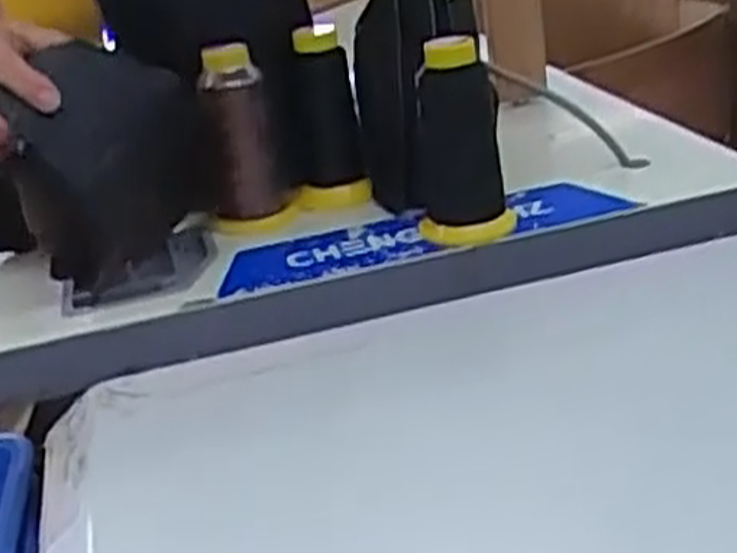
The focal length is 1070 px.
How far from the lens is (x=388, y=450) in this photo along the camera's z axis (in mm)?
583

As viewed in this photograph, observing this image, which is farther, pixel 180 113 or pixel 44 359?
pixel 180 113

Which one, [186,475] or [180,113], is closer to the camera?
[186,475]

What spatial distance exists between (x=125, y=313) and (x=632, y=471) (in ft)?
1.011

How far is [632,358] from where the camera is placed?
58.5 cm

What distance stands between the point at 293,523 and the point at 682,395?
235 mm

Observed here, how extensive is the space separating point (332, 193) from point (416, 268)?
0.107 meters

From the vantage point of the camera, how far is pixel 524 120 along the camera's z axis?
2.844 feet

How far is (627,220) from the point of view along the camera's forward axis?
0.669 m

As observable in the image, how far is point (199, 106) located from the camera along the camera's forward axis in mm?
682

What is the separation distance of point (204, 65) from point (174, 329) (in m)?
0.189

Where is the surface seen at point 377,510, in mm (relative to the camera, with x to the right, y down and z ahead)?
(5, 134, 610)

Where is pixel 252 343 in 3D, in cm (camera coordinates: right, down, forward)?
(-6.4, 3.8, 60.2)

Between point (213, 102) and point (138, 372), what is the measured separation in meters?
0.189

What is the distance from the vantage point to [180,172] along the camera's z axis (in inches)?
29.71

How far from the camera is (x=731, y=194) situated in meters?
0.688

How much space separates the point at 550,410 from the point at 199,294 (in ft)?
0.723

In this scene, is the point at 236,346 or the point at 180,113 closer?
the point at 236,346

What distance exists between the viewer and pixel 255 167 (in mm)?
783

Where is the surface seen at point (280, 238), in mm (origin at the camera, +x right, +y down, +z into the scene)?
(-57, -25, 708)

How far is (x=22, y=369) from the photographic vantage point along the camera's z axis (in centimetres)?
60.7
